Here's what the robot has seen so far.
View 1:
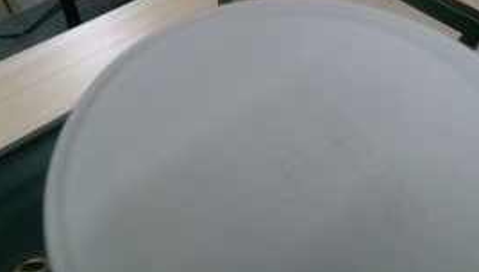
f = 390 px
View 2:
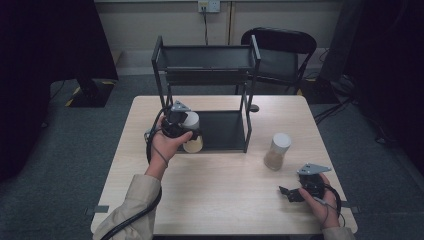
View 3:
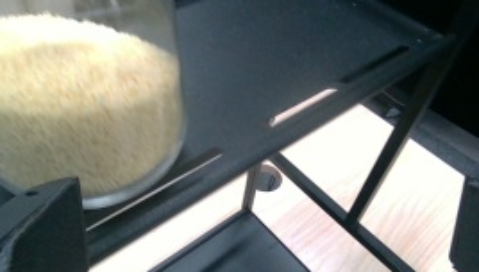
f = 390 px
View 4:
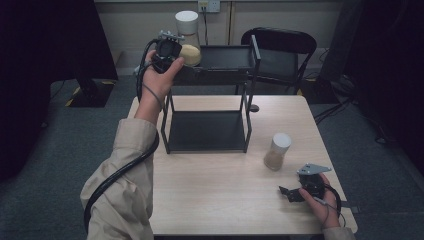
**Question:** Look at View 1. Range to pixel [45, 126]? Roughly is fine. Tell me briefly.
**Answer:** About 310 mm from the camera.

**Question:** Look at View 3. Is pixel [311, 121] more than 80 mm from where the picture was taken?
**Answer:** Yes

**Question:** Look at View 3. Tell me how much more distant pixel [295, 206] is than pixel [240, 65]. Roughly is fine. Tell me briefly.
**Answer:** Something like 296 mm.

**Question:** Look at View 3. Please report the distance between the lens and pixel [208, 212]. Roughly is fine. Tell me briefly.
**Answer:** 486 mm from the camera.

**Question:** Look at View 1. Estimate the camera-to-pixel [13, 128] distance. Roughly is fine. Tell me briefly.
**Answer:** Approximately 321 mm.

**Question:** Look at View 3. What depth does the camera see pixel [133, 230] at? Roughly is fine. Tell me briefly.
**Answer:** 131 mm.

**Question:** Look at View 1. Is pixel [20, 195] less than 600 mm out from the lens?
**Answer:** Yes

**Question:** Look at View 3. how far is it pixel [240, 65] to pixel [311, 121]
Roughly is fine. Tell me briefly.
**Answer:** They're about 59 mm apart.

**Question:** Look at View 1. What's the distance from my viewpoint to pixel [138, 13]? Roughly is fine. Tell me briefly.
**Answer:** I'd estimate 425 mm.

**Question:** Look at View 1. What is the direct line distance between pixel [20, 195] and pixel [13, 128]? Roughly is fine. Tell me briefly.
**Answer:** Somewhere around 72 mm.

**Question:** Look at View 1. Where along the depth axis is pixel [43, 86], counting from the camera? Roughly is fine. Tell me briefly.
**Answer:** 352 mm from the camera.

